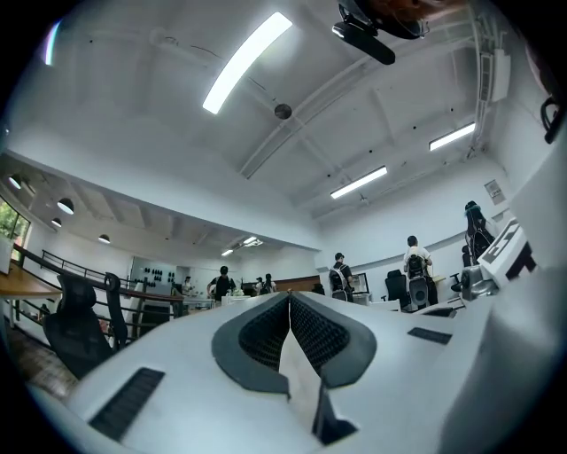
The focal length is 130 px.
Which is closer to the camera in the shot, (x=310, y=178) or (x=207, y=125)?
(x=207, y=125)

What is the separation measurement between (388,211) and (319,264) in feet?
7.805

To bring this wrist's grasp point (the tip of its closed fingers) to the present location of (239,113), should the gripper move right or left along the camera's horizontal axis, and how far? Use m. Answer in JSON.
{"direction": "left", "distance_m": 0.705}

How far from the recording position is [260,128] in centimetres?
184.3

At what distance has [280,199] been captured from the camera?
3.197m

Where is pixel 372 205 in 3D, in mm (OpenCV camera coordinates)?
(2273, -574, 3164)

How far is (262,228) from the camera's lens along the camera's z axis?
2.505 meters

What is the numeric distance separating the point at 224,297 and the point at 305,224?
8.480ft

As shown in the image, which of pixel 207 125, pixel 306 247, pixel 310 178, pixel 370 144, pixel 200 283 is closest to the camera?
pixel 207 125

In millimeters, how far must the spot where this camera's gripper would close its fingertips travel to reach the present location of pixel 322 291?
3729

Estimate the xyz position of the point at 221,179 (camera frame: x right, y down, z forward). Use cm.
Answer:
(-115.2, -83.7, 215.2)

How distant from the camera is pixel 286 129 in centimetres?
186.7

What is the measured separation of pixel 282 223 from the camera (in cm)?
296.0

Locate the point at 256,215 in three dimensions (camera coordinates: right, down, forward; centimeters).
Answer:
(-56.8, -21.0, 249.6)

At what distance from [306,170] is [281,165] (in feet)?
1.779

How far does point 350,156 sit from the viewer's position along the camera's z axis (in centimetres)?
232.9

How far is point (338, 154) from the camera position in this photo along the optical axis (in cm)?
231.6

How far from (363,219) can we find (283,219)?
2.115 m

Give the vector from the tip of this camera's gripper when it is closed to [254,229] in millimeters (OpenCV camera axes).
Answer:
(-578, -13, 2256)

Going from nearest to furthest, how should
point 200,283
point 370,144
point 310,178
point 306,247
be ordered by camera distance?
point 370,144 → point 310,178 → point 306,247 → point 200,283

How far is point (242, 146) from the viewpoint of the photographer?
212.8 cm

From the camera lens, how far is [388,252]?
8.810 ft

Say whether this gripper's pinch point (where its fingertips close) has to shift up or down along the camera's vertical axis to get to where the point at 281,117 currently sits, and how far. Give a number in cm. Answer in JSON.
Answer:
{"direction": "up", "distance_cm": 122.6}

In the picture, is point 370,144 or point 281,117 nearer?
point 281,117

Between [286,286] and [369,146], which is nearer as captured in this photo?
[369,146]

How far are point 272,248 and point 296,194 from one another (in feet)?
8.929

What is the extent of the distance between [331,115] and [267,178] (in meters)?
1.762
